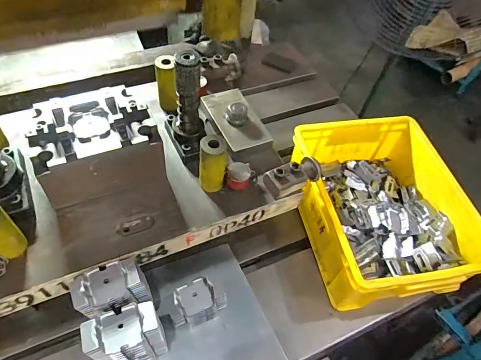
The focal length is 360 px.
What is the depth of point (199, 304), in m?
0.55
